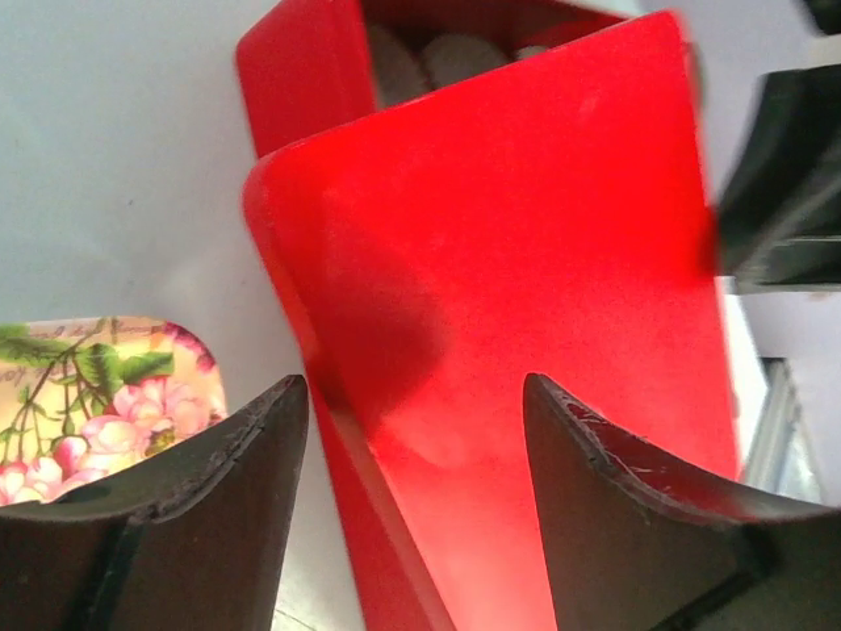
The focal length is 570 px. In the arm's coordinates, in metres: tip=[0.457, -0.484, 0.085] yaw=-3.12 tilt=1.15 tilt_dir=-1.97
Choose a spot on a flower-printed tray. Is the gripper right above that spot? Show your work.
Flower-printed tray: at (15, 410)
Spot straight below the gripper: (408, 384)
Error right in the image ≈ -0.078 m
Error up in the image ≈ -0.006 m
Image right, in the arm's axes = (cos(yaw), sin(yaw)) = (cos(-3.12), sin(-3.12)) = (-1.000, -0.022)
Image up, in the arm's axes = (-sin(yaw), cos(yaw)) = (0.022, -1.000)
Move = error right × image right + error up × image up = -0.078 × (-1.000, -0.022) + (-0.006) × (0.022, -1.000) = (0.078, 0.008) m
Goal = tip + move = (0.457, -0.484) + (0.078, 0.008) = (0.535, -0.476) m
Length of the move = √(0.078² + 0.008²) = 0.078 m
Lined up (within 0.02 m)? 0.078 ≥ 0.02, so no
